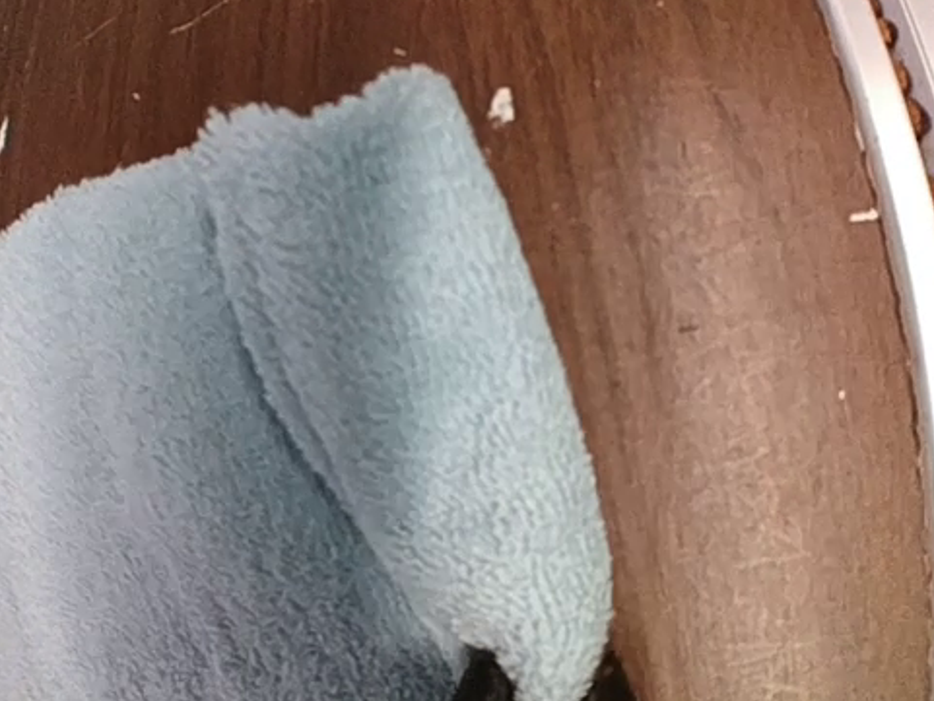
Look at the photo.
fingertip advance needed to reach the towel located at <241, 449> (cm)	1.2
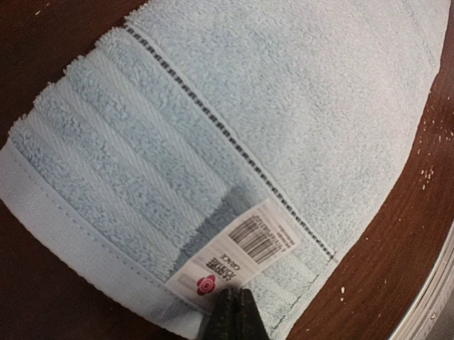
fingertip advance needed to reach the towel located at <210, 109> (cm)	2.8
